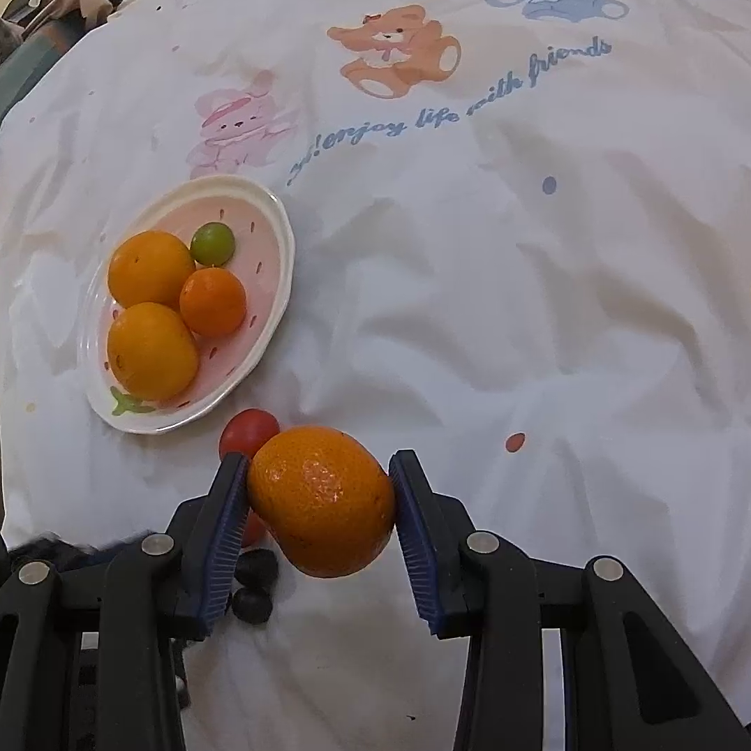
Locate the white sheet and estimate the distance from the camera (centimeters).
(582, 344), 17.3 cm
Do you have the held orange in sight? Yes or no?
Yes.
